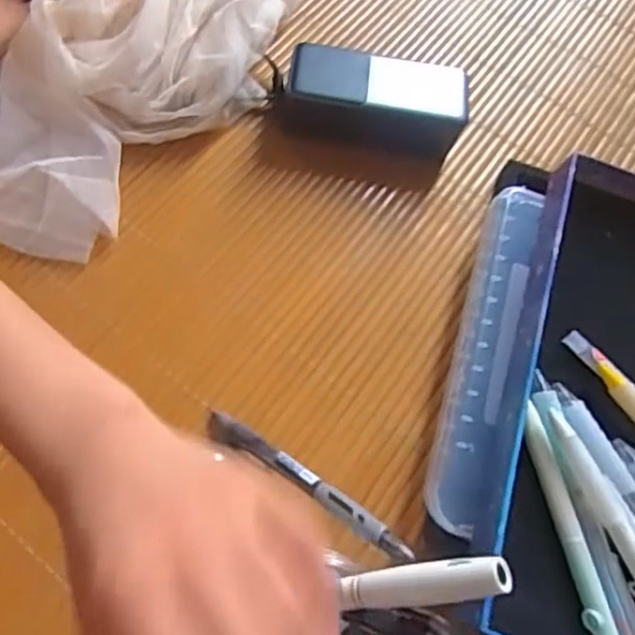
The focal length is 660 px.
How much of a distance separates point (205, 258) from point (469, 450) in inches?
7.95

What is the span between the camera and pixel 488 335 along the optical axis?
0.398 meters

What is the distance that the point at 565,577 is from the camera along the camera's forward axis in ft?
1.171

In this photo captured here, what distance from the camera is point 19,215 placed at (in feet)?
1.344

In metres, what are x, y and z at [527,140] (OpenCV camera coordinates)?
(0.161, -0.140, 0.512)

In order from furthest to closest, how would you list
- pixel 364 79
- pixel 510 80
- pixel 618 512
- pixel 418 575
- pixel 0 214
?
pixel 510 80
pixel 364 79
pixel 0 214
pixel 618 512
pixel 418 575

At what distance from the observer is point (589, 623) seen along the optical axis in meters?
0.347

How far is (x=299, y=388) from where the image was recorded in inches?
16.71

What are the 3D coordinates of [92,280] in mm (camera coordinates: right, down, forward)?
(-151, -26, 426)

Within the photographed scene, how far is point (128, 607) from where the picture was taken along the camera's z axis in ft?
0.609

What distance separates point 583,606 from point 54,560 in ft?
0.865

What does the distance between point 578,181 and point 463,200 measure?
0.291 feet

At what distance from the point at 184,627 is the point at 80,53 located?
0.380 m

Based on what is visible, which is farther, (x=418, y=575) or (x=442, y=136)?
(x=442, y=136)

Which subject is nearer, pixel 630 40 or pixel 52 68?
pixel 52 68

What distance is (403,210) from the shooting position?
0.476m

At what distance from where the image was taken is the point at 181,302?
433 mm

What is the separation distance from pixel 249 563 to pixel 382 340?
0.260 meters

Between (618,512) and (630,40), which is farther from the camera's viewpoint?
(630,40)

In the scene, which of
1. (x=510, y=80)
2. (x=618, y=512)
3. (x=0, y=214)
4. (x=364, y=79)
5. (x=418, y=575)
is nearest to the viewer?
(x=418, y=575)

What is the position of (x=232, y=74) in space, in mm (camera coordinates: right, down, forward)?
(-59, -171, 434)

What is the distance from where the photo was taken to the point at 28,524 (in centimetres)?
37.1

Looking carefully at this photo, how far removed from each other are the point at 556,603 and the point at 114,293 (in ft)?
0.969
